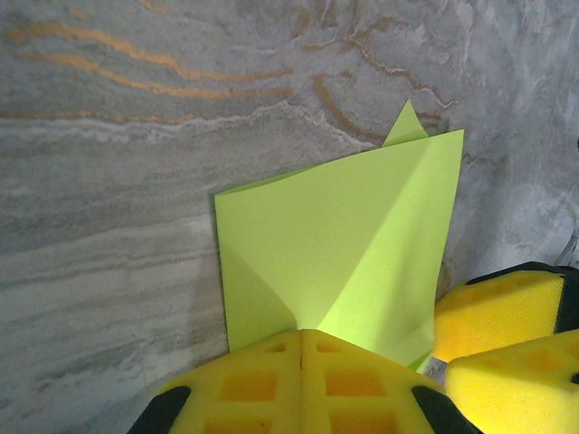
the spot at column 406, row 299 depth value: 5 in
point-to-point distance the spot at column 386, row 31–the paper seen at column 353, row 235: 2 in
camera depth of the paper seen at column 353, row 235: 4 in
